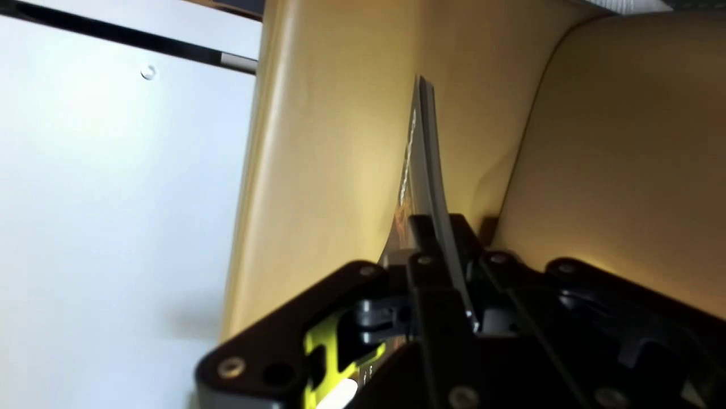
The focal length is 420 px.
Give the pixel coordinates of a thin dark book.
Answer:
(425, 150)

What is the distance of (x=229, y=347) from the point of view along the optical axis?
91 millimetres

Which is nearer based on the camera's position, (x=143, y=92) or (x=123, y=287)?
(x=143, y=92)

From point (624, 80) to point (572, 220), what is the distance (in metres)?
0.11

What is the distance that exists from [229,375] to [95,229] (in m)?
1.76

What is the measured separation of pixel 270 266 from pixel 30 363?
74.32 inches

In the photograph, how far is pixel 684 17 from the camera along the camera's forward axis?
0.942 ft

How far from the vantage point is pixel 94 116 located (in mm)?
1423

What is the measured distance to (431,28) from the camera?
35.2 cm

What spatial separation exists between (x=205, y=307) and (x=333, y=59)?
166.7 centimetres

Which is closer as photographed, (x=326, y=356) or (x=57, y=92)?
(x=326, y=356)

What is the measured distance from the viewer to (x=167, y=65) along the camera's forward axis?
142.2cm

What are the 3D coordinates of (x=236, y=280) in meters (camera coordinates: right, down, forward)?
(-0.128, 0.075, 0.413)

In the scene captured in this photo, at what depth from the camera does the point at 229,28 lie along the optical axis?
4.595ft

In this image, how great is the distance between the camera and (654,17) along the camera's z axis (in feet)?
1.01

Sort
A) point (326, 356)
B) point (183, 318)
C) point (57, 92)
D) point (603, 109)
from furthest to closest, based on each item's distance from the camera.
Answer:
point (183, 318), point (57, 92), point (603, 109), point (326, 356)

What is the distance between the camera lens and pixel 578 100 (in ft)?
1.14

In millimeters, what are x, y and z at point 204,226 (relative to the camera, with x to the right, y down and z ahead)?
(-632, 83, 1630)
